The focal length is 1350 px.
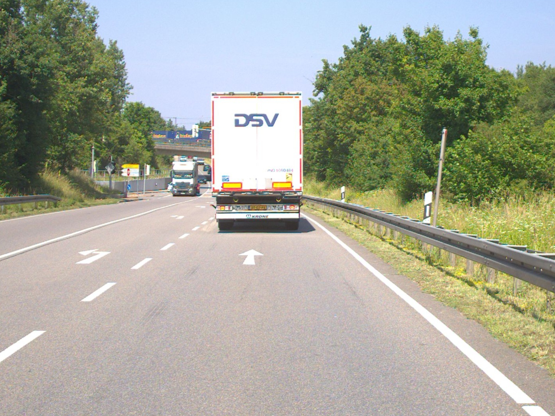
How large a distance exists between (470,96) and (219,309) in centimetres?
3924

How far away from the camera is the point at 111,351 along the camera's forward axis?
11.7 meters

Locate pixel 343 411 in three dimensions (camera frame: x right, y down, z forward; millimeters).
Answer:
(425, 1303, 8743)

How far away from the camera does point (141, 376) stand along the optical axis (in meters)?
10.4

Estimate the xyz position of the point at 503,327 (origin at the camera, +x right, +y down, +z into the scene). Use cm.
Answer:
(219, 115, 1307)

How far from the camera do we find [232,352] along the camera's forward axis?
38.3 ft

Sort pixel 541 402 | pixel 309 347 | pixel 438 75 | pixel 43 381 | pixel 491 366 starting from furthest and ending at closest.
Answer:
pixel 438 75
pixel 309 347
pixel 491 366
pixel 43 381
pixel 541 402

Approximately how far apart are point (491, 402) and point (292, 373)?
1940 mm

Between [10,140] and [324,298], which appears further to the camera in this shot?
[10,140]

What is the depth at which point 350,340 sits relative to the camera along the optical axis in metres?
12.5

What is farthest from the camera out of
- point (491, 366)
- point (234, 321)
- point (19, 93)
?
point (19, 93)

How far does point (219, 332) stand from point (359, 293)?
5028 mm

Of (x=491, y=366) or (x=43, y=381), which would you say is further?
(x=491, y=366)

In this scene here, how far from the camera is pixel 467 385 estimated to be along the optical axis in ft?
32.1

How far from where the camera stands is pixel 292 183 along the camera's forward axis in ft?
122

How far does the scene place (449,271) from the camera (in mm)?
21163

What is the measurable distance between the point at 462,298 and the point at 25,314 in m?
5.18

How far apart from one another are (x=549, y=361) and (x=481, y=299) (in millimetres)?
5244

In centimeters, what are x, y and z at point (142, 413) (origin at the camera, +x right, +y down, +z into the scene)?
(-87, 131, 873)

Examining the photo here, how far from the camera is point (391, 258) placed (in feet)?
84.2

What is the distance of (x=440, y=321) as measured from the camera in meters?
14.0

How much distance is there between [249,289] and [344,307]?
2.75 metres
